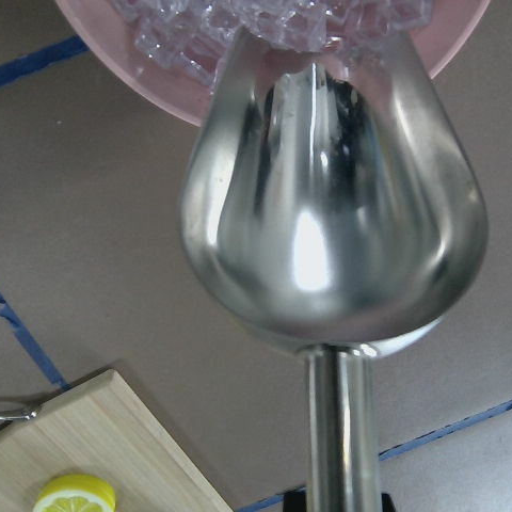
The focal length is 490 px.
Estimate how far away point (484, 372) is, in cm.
42.8
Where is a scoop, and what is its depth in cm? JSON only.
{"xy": [331, 205], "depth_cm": 13.5}
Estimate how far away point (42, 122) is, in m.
0.298
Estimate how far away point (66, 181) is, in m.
0.314
